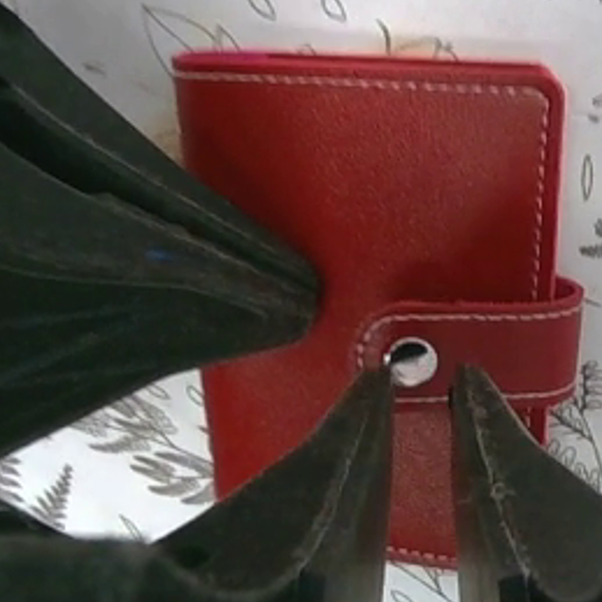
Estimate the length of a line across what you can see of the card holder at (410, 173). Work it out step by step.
Physical span ≈ 10.4 cm
Edges: (366, 56), (413, 560)
Span in pixels = sqrt((413 - 366)^2 + (560 - 56)^2) = 506 px
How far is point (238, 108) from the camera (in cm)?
17.1
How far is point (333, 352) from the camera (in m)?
0.181
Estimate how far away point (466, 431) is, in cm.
11.6
